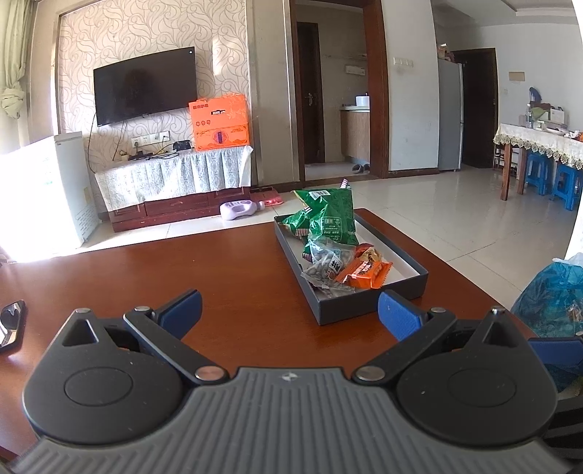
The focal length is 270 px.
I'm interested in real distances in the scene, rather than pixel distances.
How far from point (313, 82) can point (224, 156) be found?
7.712ft

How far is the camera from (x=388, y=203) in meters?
2.11

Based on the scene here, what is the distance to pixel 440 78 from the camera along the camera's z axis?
2.65 meters

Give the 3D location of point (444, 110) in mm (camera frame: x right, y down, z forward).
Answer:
(1960, -1497, 2849)

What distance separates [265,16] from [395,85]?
154.2cm

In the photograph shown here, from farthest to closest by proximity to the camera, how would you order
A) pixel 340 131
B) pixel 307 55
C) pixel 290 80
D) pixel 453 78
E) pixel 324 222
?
pixel 340 131, pixel 307 55, pixel 453 78, pixel 290 80, pixel 324 222

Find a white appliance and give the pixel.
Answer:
(47, 189)

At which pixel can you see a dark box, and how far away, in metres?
(368, 310), 0.354 metres

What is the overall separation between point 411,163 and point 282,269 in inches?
117.05

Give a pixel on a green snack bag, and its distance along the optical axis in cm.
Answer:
(329, 218), 42.9 cm

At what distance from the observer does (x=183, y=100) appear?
6.447 ft

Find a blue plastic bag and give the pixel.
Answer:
(554, 295)

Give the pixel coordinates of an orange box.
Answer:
[220, 122]

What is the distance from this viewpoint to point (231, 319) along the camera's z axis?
1.197 feet

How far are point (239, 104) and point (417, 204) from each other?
1.60 m

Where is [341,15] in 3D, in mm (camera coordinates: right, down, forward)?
(761, -3193, 3116)

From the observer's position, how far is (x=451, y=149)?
3.11 metres

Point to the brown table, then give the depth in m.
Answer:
[237,277], 0.462 m

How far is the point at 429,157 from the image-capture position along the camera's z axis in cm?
299.7

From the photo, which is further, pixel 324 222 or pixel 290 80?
pixel 290 80

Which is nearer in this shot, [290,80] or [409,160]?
[290,80]

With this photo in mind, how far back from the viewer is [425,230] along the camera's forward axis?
1620 mm

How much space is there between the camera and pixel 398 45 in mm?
2324
